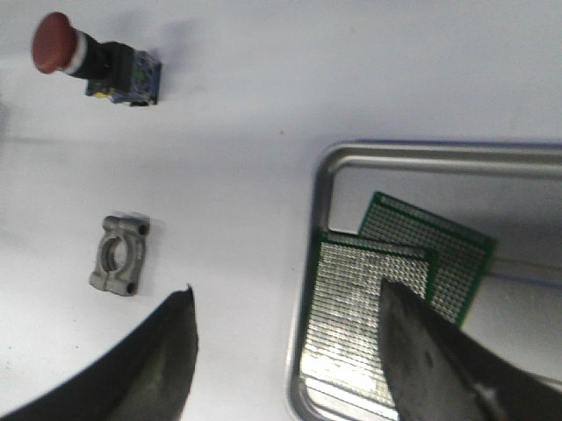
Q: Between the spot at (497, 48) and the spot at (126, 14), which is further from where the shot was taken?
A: The spot at (126, 14)
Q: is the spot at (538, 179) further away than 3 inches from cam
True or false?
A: True
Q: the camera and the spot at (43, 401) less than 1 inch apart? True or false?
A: False
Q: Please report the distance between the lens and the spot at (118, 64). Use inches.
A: 11.4 inches
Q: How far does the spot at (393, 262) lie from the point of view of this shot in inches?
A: 8.2 inches
